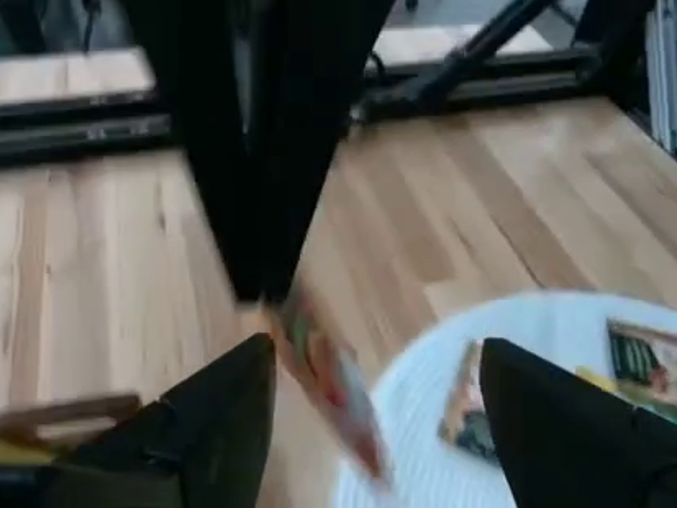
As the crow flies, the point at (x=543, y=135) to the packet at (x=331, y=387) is forty-nine centimetres.
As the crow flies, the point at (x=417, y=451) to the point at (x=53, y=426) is twenty centimetres.
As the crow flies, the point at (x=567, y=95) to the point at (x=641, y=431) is sixty centimetres.
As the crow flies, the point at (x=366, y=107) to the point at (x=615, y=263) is twenty-six centimetres.
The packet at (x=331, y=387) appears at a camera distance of twelve centimetres.
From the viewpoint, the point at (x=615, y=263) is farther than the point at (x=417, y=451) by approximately twelve centimetres.
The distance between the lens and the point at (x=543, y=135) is fifty-four centimetres.
